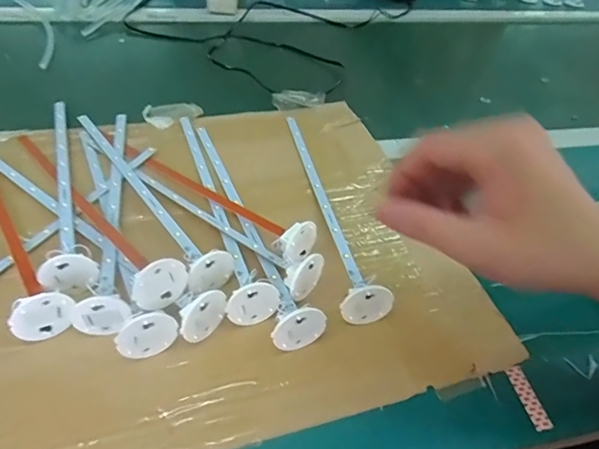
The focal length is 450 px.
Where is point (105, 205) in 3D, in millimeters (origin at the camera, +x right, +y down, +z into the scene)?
(-170, -17, 390)

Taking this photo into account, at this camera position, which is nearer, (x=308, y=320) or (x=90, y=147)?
(x=308, y=320)

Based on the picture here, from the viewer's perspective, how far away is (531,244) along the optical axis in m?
0.215

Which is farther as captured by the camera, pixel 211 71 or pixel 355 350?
pixel 211 71

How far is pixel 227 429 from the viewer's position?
0.280 metres

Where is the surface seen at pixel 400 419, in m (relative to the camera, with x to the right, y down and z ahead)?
(0.066, 0.128, 0.293)

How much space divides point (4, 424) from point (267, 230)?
8.61 inches

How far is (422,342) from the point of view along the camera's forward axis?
334 mm

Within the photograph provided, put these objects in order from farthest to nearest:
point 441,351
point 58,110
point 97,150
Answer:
1. point 58,110
2. point 97,150
3. point 441,351

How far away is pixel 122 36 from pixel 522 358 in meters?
0.716

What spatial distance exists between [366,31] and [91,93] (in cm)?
48.8

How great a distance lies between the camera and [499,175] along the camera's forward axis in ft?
0.713

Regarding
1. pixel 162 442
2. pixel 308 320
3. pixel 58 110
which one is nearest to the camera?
pixel 162 442

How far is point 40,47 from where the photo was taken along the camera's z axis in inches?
25.42

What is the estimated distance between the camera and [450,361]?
329 mm

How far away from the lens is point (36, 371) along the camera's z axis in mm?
290

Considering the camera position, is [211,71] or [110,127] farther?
[211,71]

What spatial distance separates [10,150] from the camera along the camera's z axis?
0.444 m

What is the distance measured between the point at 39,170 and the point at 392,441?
38.7 cm

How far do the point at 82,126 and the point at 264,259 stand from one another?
0.284 m

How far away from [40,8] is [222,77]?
1.261ft

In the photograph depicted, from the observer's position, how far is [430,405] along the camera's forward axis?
0.980 ft

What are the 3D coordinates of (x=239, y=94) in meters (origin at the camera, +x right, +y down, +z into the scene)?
(-0.079, -0.171, 0.584)
